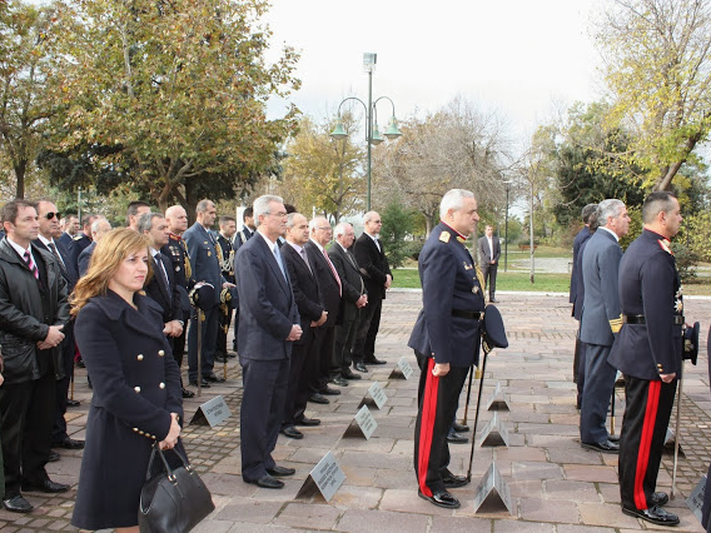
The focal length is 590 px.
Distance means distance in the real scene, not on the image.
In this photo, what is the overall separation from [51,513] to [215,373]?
436 centimetres

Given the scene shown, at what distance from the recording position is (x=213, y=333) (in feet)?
25.7

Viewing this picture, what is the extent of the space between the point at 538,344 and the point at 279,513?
299 inches

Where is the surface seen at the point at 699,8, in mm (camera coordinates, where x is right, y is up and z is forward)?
(11160, 8394, 19048)

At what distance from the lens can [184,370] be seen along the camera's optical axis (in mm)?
8389

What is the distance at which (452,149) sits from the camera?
36412 mm

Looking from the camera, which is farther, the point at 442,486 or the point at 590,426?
the point at 590,426

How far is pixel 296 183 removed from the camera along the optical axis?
4420cm

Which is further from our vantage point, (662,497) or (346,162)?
(346,162)

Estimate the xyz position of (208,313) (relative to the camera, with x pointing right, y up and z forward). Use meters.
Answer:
(-1.90, -0.61, 7.71)

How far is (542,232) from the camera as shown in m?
73.6

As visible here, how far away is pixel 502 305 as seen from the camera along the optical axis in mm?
16681

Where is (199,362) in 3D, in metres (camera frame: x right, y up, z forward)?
(-1.84, -1.13, 7.04)

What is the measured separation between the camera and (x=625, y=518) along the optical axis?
387cm

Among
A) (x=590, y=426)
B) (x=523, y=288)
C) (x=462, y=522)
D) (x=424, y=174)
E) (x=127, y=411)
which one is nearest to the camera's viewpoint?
(x=127, y=411)

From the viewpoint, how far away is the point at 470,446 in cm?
529

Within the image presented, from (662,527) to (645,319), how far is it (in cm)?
133

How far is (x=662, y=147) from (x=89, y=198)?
3924cm

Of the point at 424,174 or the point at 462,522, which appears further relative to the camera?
the point at 424,174

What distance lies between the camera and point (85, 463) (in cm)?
268

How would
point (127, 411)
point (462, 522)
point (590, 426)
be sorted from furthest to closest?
point (590, 426) > point (462, 522) > point (127, 411)

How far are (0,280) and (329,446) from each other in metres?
2.95

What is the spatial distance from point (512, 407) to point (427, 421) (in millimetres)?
2854
